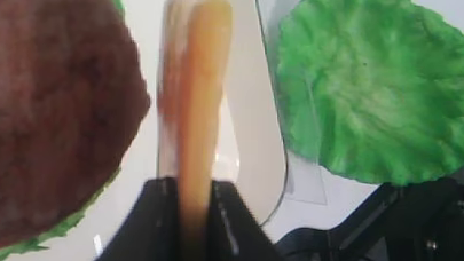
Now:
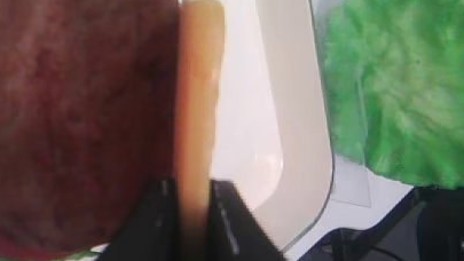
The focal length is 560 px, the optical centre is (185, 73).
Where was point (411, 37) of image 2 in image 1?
[358, 40]
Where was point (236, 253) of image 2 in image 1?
on the gripper
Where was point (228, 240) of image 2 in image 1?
on the gripper
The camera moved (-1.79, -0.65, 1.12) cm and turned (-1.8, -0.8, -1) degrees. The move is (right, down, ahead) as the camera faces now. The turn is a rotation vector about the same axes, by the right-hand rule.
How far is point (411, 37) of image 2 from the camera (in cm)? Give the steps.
Match in image 1: (358, 40)
Lens distortion: small
Without the rotation = (358, 40) rotated by (1.8, 0.8, 1) degrees = (368, 25)
Parallax in x = 368 − 411 = -43 px
Pixels from centre = 368 − 185 = 183 px
Depth = (focal length × move right − pixels from centre × move ahead) / parallax = (560 × (-1.79) − 183 × 1.12) / (-43) = (-1002.4 − 204.96) / (-43) = -1207.36 / (-43) = 28.1 cm
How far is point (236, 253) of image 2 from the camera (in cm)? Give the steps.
Match in image 1: it moves with the camera, so can't triangulate
Estimated depth ≈ 8.6 cm
